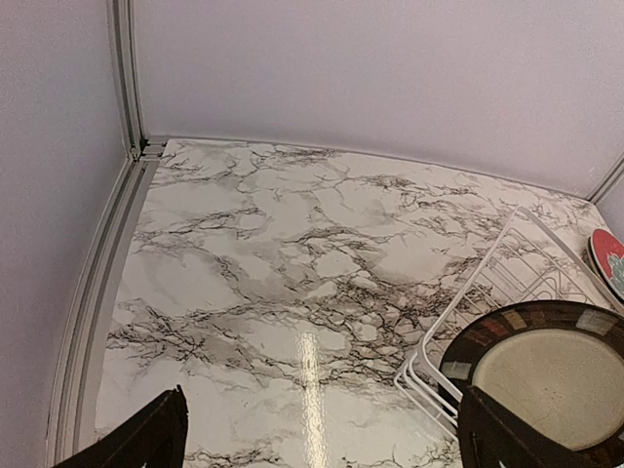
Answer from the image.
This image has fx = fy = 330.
(1) Quick sanity check: pixel x=477, y=22 more than 0.3 m out from the camera? Return a boolean.
Solution: true
(2) Estimate the distance from the camera to pixel x=175, y=116.
Solution: Looks like 0.505 m.
(3) How far would I have to move to get from pixel x=477, y=22 to pixel x=229, y=198 in a straight line?
Solution: Close to 0.480 m.
(4) If you measured straight from pixel x=230, y=39 to pixel x=175, y=179 with a ruler, what would you get?
Solution: Roughly 0.228 m.
(5) Give me the depth of pixel x=459, y=175.
Solution: 0.619 m.
